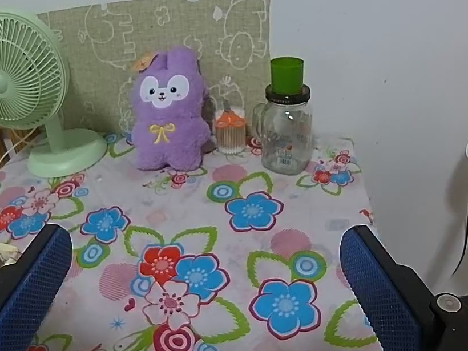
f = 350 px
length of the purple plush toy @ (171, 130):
22 cm.
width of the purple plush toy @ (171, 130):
12 cm.
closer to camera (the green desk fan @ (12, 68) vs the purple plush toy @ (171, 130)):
The green desk fan.
